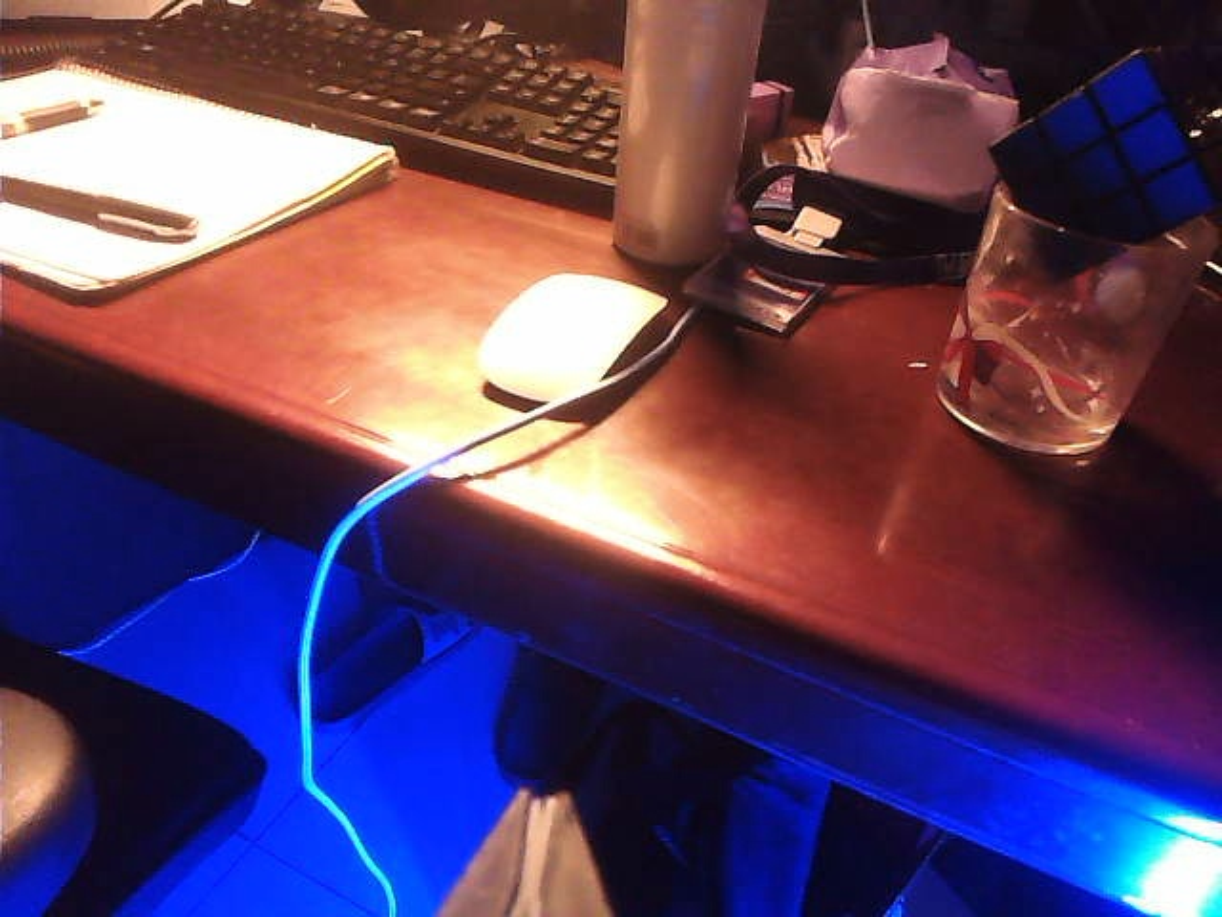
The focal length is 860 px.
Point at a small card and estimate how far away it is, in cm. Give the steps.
Location: (770, 304)
Edge pixels: (695, 275), (808, 312)
Size in pixels = sqrt((808 - 695)^2 + (312 - 275)^2) = 119 px
Real size ≈ 6.2 cm
Distance from the camera = focal length * real size / size in pixels = 860 * 6.2 / 119 = 44.8 cm
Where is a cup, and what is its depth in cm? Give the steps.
Location: (1066, 316)
Edge pixels: (1033, 450), (1099, 237)
Size in pixels = sqrt((1099 - 1033)^2 + (450 - 237)^2) = 223 px
Real size ≈ 8.8 cm
Distance from the camera = focal length * real size / size in pixels = 860 * 8.8 / 223 = 33.9 cm
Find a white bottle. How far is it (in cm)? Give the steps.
Location: (690, 48)
Edge pixels: (621, 126), (743, 134)
Size in pixels = sqrt((743 - 621)^2 + (134 - 126)^2) = 122 px
Real size ≈ 6.3 cm
Distance from the camera = focal length * real size / size in pixels = 860 * 6.3 / 122 = 44.4 cm
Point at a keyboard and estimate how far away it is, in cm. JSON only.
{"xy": [493, 113], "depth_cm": 58.0}
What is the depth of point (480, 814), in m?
1.037
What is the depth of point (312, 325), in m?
0.394
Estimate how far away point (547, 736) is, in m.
1.099
